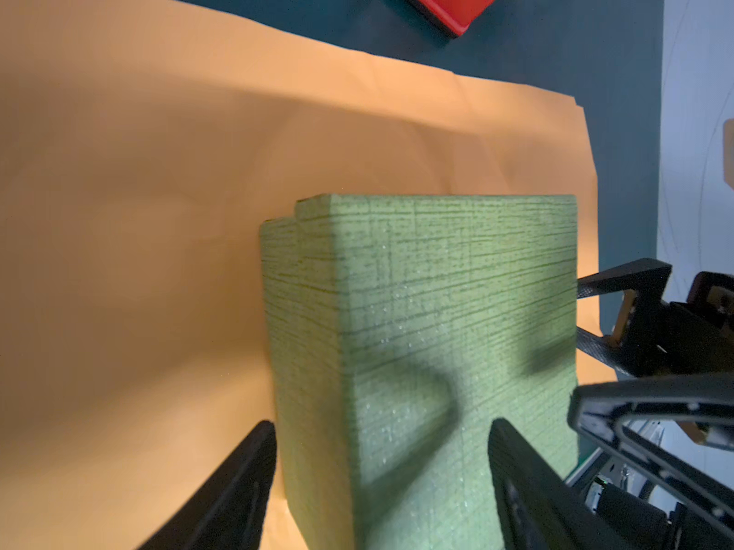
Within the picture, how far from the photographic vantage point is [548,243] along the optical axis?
0.128 metres

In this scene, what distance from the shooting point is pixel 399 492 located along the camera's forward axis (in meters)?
0.092

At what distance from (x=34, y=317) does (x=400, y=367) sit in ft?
0.368

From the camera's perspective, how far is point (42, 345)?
0.332 ft

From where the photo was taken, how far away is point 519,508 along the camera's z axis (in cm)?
6.9

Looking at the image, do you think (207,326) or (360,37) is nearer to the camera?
(207,326)

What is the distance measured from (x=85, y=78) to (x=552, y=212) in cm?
17.4

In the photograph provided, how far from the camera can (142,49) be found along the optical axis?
106 millimetres

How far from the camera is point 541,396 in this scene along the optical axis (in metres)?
0.131

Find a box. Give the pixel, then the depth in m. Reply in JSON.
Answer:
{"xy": [422, 294], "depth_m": 0.092}

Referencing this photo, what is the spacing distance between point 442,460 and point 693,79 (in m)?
0.626

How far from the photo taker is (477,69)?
0.197 metres

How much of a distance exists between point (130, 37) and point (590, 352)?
0.259 metres

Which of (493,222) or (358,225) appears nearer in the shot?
(358,225)

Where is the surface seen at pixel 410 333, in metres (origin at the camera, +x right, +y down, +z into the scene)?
(0.013, 0.016, 0.090)

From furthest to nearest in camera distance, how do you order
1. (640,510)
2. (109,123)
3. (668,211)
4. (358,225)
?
(668,211) > (640,510) > (109,123) > (358,225)

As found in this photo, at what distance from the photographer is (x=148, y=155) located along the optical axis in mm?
110

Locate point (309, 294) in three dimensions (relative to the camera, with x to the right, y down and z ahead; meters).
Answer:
(-0.017, 0.005, 0.092)
